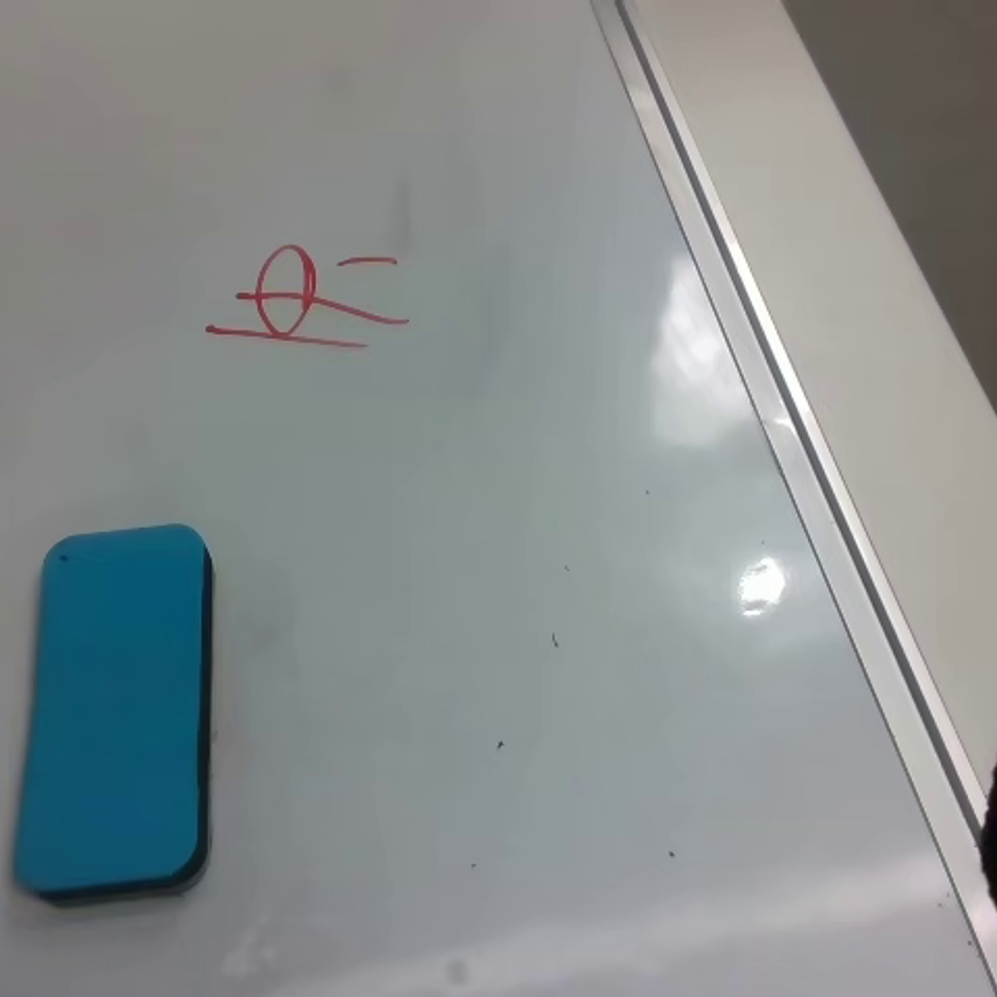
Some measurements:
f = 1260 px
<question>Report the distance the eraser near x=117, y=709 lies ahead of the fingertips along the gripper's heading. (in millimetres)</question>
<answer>224</answer>
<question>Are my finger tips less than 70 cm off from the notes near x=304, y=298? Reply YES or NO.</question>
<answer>YES</answer>
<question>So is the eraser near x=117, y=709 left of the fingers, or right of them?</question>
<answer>left</answer>
